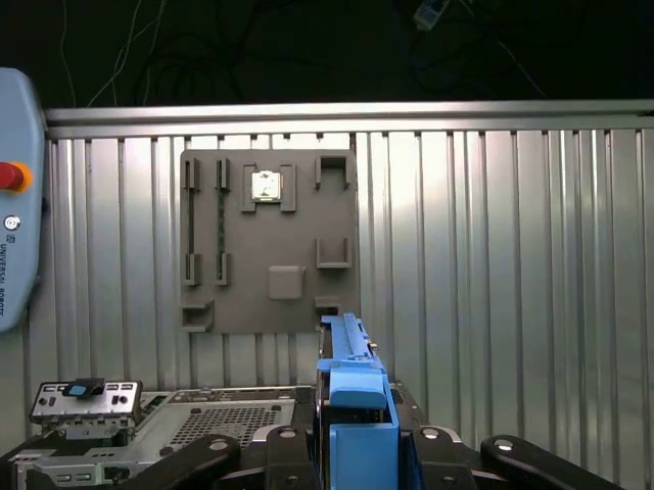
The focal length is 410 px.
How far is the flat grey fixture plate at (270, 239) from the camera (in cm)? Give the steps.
True span: about 21.7 cm
Edges: (269, 150), (269, 333)
Span in the image = 333 - 150 = 183 px
Distance = focal length * true span / span in the image = 410 * 21.7 / 183 = 48.6 cm
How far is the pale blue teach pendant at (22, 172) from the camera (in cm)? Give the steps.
True span: about 27.2 cm
Edges: (22, 74), (22, 315)
Span in the image = 315 - 74 = 241 px
Distance = focal length * true span / span in the image = 410 * 27.2 / 241 = 46.3 cm
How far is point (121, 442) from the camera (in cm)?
34.7
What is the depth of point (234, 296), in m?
0.478
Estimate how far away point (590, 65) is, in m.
1.360
